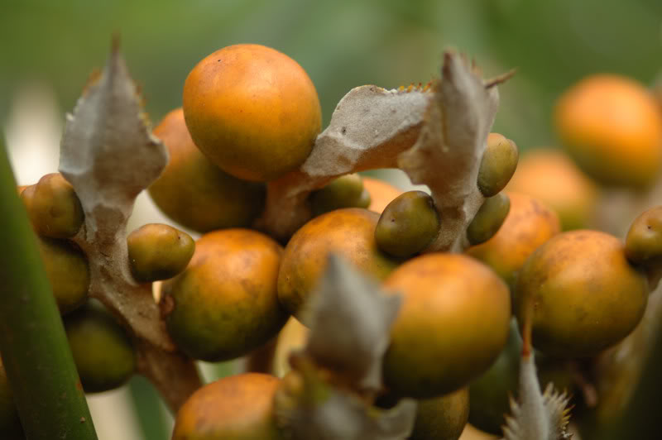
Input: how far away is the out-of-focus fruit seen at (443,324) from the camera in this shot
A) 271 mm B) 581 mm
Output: A
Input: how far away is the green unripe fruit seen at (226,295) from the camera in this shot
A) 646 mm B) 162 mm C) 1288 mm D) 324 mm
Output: D
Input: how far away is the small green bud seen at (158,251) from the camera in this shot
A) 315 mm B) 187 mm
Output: A
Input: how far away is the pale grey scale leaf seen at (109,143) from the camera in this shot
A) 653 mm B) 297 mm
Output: B
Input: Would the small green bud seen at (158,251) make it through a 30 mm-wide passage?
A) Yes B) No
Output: A
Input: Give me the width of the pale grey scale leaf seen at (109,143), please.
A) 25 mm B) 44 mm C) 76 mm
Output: A
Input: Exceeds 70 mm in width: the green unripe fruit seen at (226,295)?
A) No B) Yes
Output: A
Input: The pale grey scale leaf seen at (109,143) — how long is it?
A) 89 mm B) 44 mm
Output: B
